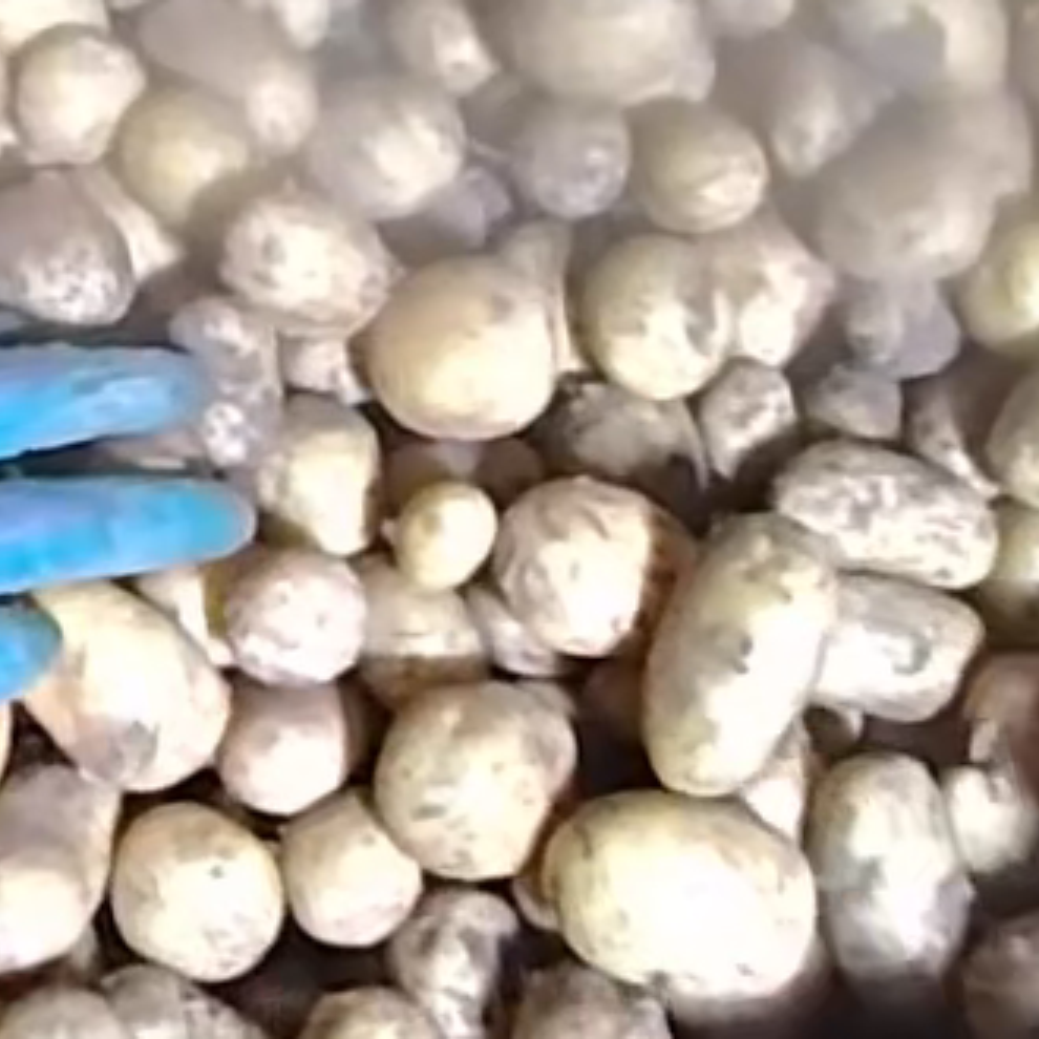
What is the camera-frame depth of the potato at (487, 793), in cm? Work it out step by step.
Edges: (373, 775), (573, 775)
Actual span across the view ≈ 4.9 cm
Apparent span = 573 - 373 = 200 px
Focal length ≈ 1790 px
Distance from the camera = focal length * actual span / apparent span = 1790 * 4.9 / 200 = 43.9 cm
